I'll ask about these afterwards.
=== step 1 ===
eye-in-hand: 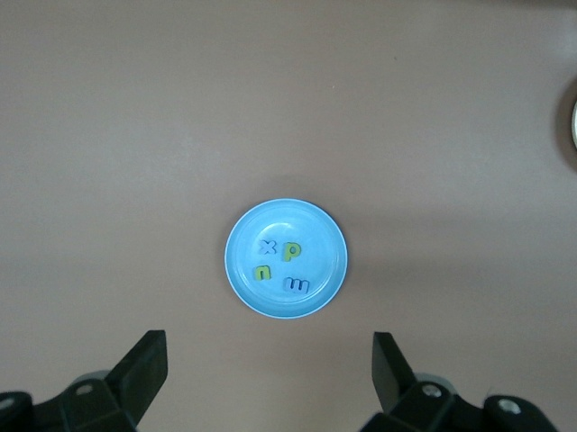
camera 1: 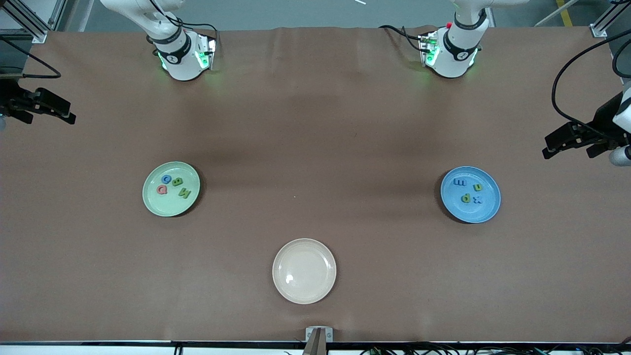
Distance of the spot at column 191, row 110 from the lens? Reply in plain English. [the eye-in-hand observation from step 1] Depth: 57.2 cm.
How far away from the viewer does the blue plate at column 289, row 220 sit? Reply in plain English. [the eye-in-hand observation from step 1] The camera is 58.5 cm from the blue plate at column 289, row 220.
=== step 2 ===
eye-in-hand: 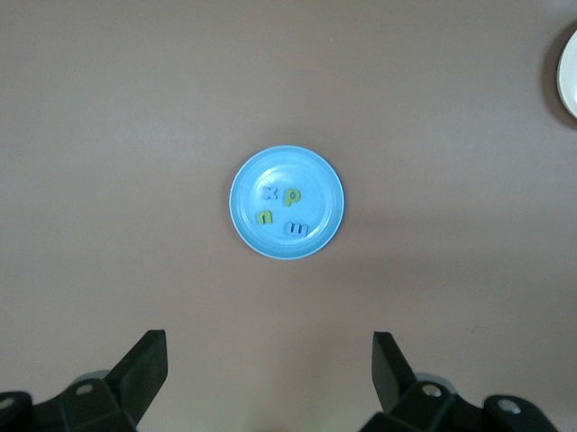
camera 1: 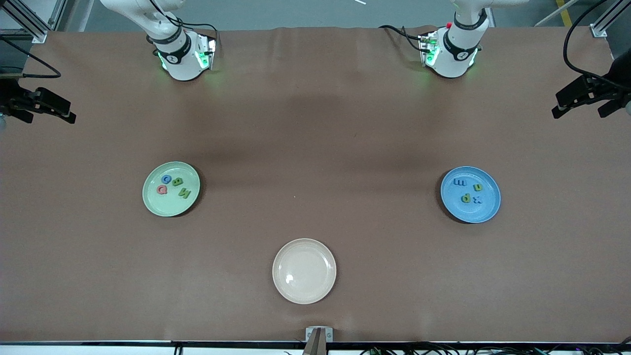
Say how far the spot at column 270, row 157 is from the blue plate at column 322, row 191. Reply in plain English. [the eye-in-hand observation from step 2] That's roughly 10.9 cm.
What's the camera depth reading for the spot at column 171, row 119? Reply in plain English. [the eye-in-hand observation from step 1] Roughly 57.3 cm.
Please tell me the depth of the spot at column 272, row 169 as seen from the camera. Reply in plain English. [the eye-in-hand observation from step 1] Approximately 58.3 cm.
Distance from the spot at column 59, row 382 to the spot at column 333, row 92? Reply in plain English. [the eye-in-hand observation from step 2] Just about 75.7 cm.
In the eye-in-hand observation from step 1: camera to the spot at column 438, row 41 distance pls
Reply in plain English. I'd estimate 56.8 cm.
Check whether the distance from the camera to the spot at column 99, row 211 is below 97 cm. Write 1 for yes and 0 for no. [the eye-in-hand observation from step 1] 1
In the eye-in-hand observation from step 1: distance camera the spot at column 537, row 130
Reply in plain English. The spot at column 537, row 130 sits about 58.3 cm away.
